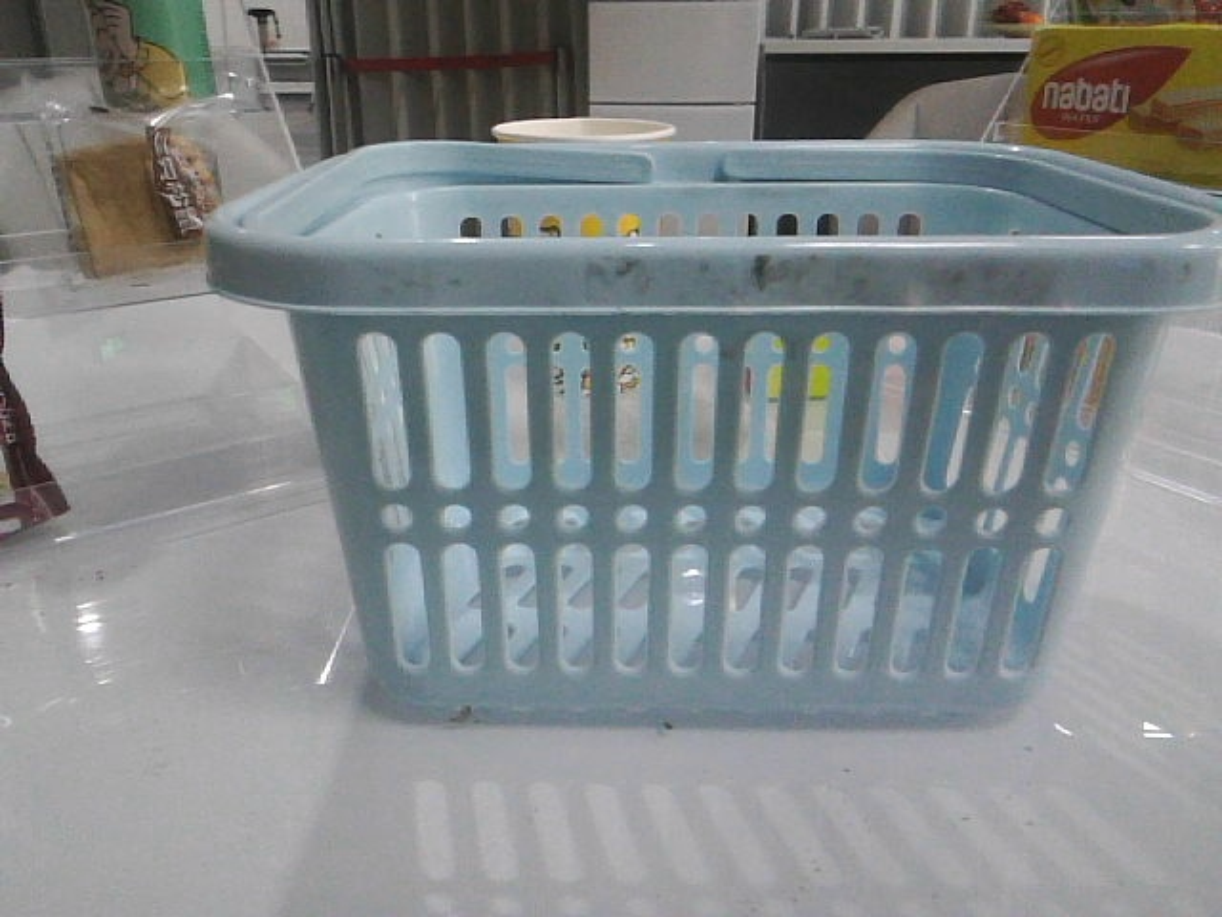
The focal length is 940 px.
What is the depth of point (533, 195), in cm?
45.1
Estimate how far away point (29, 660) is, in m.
0.382
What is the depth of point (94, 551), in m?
0.464
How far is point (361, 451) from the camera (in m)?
0.295
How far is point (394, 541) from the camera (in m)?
0.309
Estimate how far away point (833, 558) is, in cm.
30.7
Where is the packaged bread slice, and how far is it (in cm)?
(140, 174), 53.2 cm
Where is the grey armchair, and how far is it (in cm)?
(976, 106), 165.3 cm
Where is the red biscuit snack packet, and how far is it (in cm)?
(31, 491), 46.5 cm
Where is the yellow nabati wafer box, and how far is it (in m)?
(1138, 94), 0.589 m
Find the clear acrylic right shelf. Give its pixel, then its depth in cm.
(1012, 109), 65.4 cm
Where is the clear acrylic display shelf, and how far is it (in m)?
(153, 421), 0.616 m
